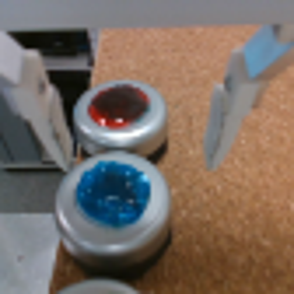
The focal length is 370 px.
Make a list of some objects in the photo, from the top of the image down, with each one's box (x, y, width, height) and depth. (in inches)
- round silver metal tin: [74, 80, 94, 74], 9.8 in
- silver tin with blue gel: [56, 150, 116, 123], 7.9 in
- round silver metal tin: [56, 150, 116, 123], 7.7 in

